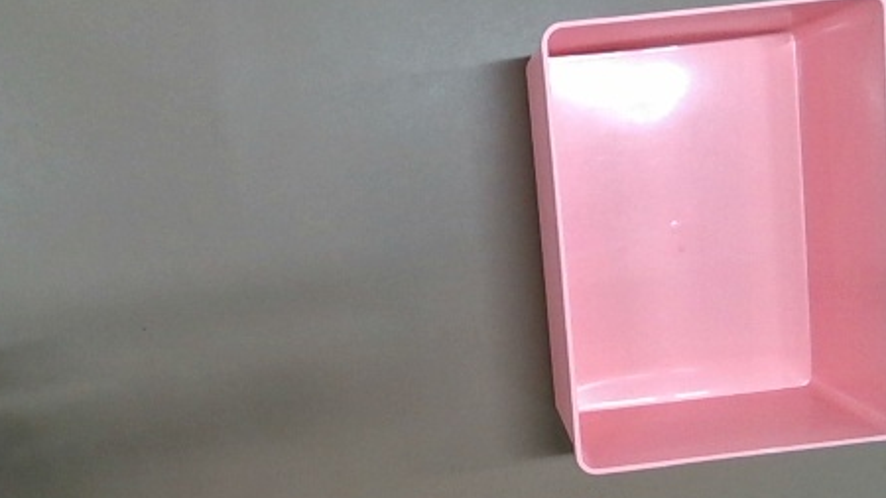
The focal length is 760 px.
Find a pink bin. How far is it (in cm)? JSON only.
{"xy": [717, 142], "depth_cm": 62.2}
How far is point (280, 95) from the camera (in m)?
0.613
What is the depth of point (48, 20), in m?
0.602
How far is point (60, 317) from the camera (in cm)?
63.0
